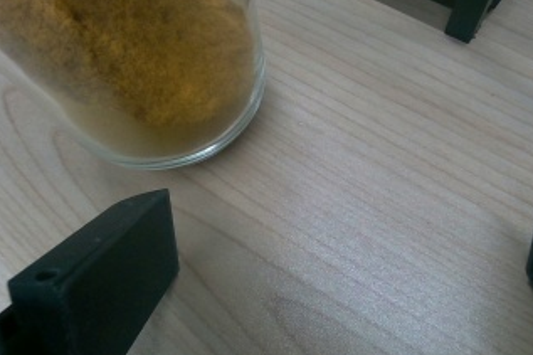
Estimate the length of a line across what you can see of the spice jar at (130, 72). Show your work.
Real span ~ 7.1 cm
Opposite edges: (19, 72), (263, 72)
Span in the image = 263 - 19 = 244 px
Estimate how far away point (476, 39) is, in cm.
17.1
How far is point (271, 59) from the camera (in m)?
0.165
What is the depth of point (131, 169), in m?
0.138
